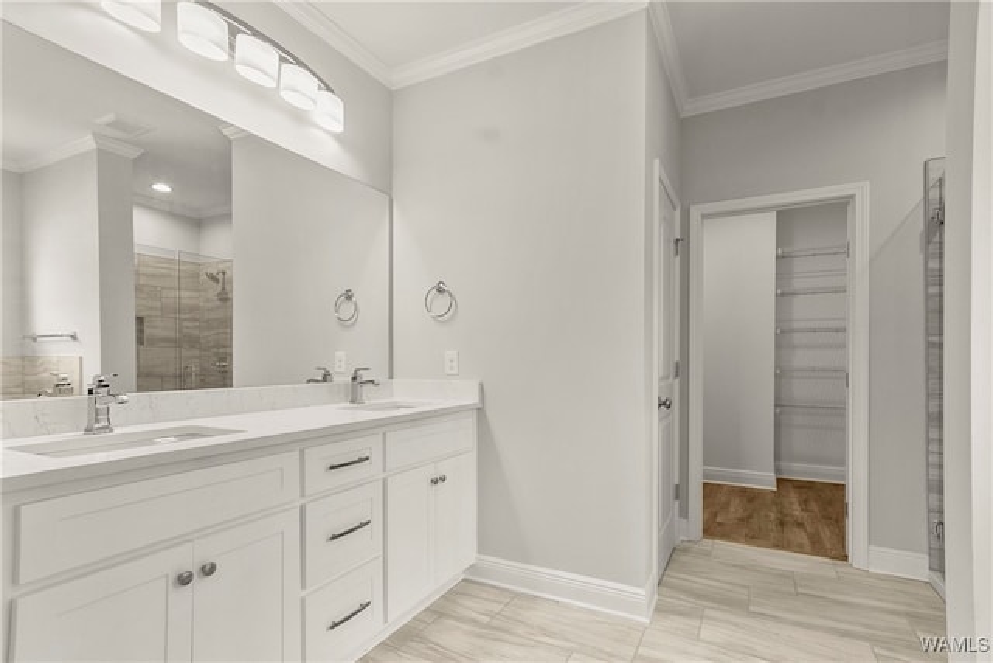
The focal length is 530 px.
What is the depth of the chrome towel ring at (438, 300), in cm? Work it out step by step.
Edge pixels: (440, 280), (440, 321)
Actual size ≈ 20.7 cm
Apparent size = 321 - 280 = 41 px
Distance from the camera = focal length × actual size / apparent size = 530 × 20.7 / 41 = 267.6 cm
